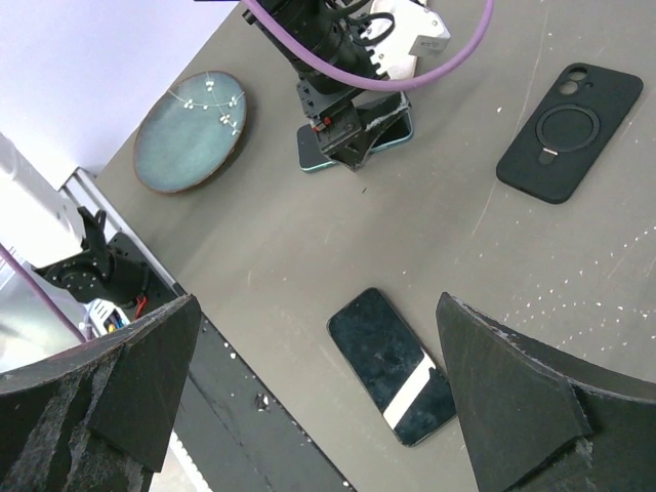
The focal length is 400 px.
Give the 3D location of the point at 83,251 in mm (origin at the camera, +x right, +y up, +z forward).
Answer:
(-267, -2, 436)

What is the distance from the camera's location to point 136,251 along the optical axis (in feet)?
1.91

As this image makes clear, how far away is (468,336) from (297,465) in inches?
13.67

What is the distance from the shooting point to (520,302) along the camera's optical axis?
372 mm

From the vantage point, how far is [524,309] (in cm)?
36.9

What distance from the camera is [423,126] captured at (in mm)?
474

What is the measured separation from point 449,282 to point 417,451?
0.530ft

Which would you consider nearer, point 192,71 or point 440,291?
point 440,291

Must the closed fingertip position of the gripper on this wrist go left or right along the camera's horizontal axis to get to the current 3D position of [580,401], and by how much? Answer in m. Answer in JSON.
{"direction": "right", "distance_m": 0.047}

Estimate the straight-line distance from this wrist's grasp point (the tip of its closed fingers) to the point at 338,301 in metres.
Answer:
0.30

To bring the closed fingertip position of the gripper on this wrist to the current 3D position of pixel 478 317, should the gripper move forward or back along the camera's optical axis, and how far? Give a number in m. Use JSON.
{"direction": "back", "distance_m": 0.030}

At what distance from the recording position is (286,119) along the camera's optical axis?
564 mm

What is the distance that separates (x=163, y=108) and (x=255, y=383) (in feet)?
1.53

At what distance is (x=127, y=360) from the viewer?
95 millimetres

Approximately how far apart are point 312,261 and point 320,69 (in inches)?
8.46

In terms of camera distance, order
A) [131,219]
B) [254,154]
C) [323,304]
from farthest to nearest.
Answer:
1. [131,219]
2. [254,154]
3. [323,304]

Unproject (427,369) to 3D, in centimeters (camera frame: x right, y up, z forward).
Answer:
(9.5, -11.4, 37.9)

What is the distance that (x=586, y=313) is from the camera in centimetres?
34.9

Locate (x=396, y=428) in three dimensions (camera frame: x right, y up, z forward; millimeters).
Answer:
(64, -167, 372)

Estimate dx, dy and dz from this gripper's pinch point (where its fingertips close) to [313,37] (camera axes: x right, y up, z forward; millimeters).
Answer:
(-9, 201, 191)

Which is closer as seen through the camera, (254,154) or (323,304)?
(323,304)

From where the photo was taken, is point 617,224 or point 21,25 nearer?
point 617,224

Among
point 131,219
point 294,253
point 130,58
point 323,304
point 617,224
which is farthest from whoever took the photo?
point 130,58

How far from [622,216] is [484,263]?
0.417 ft

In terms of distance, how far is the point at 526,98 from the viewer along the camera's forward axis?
43.6 centimetres

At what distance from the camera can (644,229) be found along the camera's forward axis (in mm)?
352

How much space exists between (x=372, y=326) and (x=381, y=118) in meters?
0.21
